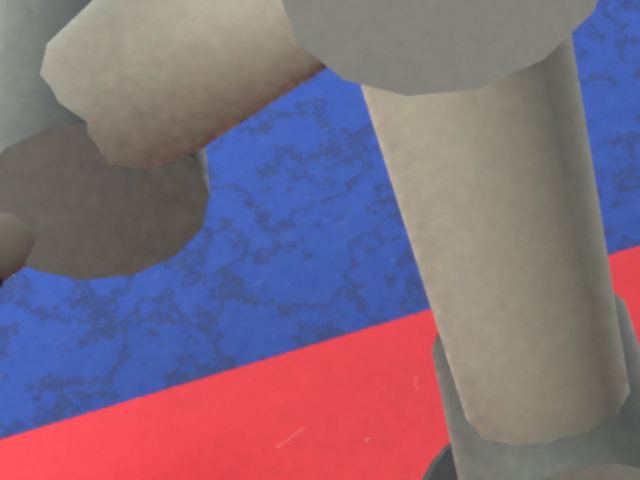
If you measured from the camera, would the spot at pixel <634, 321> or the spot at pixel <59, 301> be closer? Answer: The spot at pixel <634, 321>.
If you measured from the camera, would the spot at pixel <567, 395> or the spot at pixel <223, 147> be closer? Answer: The spot at pixel <567, 395>.
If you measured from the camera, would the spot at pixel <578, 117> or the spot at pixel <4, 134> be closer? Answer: The spot at pixel <578, 117>.
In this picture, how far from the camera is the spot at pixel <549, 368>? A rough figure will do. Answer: 60 cm.
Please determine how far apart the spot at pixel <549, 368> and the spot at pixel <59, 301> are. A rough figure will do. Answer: 148 cm.
